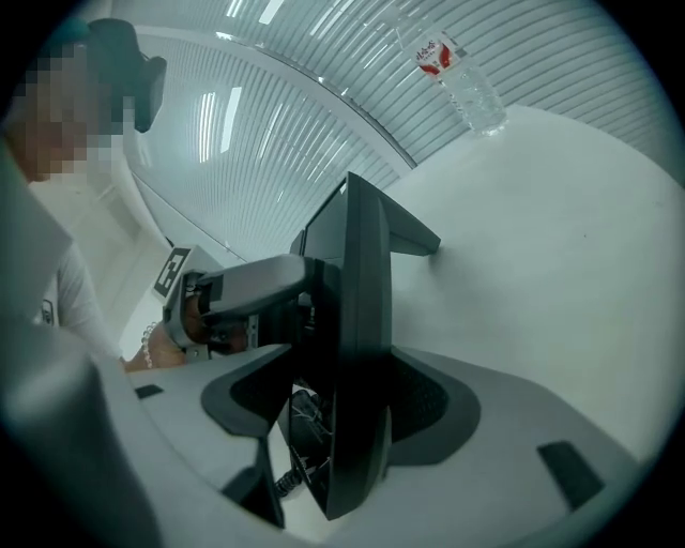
Estimate depth: point (286,195). -> Roughly 49.7 cm.
What is the direct line distance between point (460,181) and point (412,387)? -> Roughly 23.5 cm.
Give me the direct distance from point (286,195) to point (484,309). -> Roughly 57.2 cm.
What's the depth to the telephone at pixel (359,353)? -> Roughly 8.7 cm.
Checking: how far is point (412,387) from my camera right now? -> Roughly 7.1 cm.
From the camera's point of view, which is nearer: point (460,181) or point (276,355)? -> Point (276,355).
How far away from the viewer does point (488,287) sit? -> Roughly 9.7 cm.
How far away from the viewer does point (484,309) sit? -> Roughly 9.3 cm.
